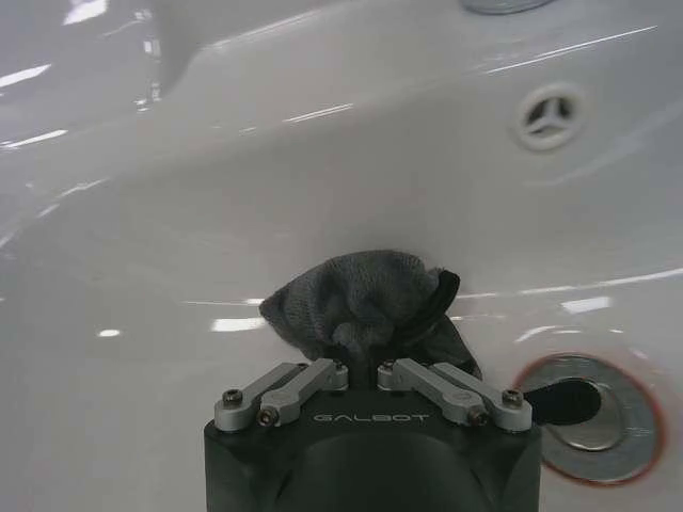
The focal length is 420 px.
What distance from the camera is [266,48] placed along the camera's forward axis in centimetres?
22.7

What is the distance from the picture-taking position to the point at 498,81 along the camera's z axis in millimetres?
184

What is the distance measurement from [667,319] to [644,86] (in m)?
0.113

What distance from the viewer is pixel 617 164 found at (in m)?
0.192

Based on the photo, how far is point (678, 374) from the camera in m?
0.198

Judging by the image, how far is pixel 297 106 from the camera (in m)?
0.212

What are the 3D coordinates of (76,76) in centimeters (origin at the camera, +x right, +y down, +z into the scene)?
(-16.8, -11.8, 26.4)

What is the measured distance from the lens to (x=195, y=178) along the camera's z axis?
0.231 meters

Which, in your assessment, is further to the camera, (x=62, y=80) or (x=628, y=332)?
(x=62, y=80)

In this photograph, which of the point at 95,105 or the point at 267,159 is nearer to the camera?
the point at 267,159

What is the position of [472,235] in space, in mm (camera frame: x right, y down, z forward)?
(72, -13, 222)

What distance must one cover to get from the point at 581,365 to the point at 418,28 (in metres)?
0.187

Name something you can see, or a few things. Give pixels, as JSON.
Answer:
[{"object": "red-ringed drain", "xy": [591, 416]}]

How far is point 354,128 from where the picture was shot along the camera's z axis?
201mm

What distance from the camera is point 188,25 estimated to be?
0.780ft

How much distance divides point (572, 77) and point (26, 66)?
326 millimetres

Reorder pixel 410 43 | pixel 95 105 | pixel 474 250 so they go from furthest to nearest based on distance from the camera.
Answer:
1. pixel 95 105
2. pixel 474 250
3. pixel 410 43

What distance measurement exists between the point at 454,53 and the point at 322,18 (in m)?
0.075
